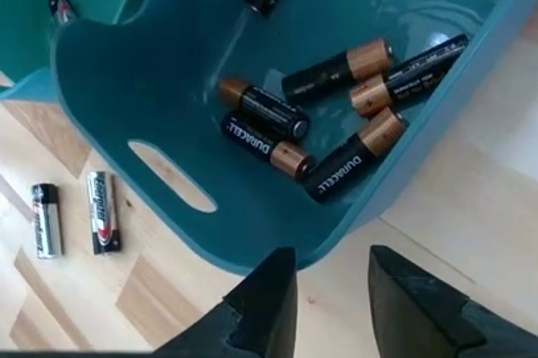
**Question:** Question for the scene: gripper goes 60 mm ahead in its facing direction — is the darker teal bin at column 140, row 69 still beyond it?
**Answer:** Yes.

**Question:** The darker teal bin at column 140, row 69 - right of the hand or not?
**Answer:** No.

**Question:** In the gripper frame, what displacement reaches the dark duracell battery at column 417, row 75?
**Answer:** Right 40 mm / up 40 mm / forward 77 mm.

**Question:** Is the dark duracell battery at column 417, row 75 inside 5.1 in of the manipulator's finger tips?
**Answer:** Yes.

